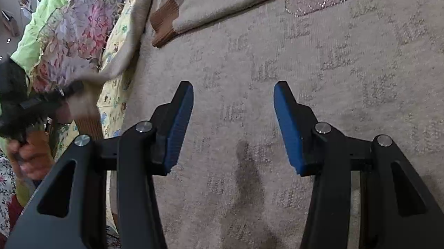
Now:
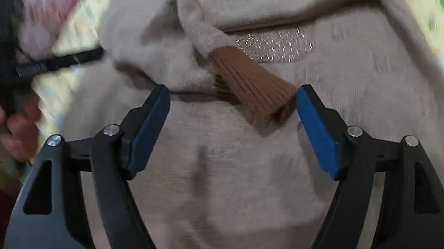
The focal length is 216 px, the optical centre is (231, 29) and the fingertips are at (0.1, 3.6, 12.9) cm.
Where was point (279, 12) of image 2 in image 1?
out of view
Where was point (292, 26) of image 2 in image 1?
out of view
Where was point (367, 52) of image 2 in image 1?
out of view
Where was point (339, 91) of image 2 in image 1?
[395, 11]
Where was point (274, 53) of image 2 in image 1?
out of view
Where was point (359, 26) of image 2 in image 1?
out of view
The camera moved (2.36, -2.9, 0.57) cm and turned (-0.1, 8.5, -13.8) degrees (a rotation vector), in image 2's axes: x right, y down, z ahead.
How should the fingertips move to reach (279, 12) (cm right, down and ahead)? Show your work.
Match in image 1: out of view, so can't triangulate
Estimated depth ≈ 18.5 cm
Right of the camera = (x - centre x) * depth / focal length = (279 - 231) * 18.5 / 216 = 4.1 cm
Down from the camera = (y - centre y) * depth / focal length = (12 - 29) * 18.5 / 216 = -1.5 cm
From the fingertips = (right, down, depth) - fingertips = (4.1, -1.5, 18.5) - (0.1, 3.6, 12.9) = (4.0, -5.1, 5.6) cm
Would the fingertips close on that exact spot? no
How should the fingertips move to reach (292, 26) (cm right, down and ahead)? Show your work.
Match in image 1: out of view, so can't triangulate
Estimated depth ≈ 18.3 cm
Right of the camera = (x - centre x) * depth / focal length = (292 - 231) * 18.3 / 216 = 5.2 cm
Down from the camera = (y - centre y) * depth / focal length = (26 - 29) * 18.3 / 216 = -0.3 cm
From the fingertips = (right, down, depth) - fingertips = (5.2, -0.3, 18.3) - (0.1, 3.6, 12.9) = (5.1, -3.9, 5.4) cm
Would the fingertips close on that exact spot? no
